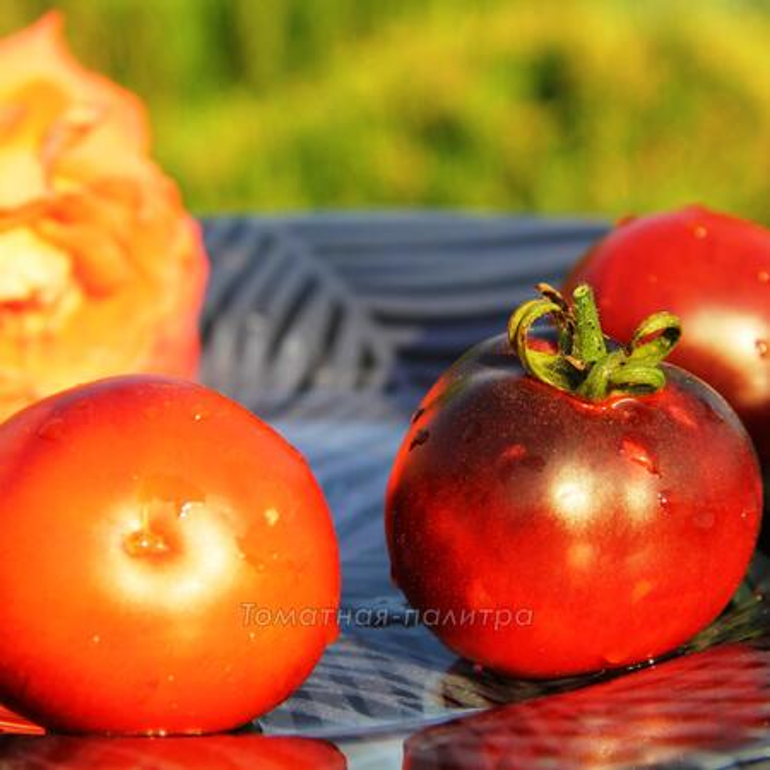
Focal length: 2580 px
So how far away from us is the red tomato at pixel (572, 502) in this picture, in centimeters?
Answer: 35.6 cm
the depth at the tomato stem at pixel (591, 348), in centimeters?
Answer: 36.1 cm
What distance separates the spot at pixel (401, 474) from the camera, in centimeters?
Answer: 37.4 cm
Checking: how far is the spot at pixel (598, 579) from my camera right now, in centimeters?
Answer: 35.7 cm
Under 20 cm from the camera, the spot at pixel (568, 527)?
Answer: No
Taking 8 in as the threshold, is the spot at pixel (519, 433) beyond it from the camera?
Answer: Yes
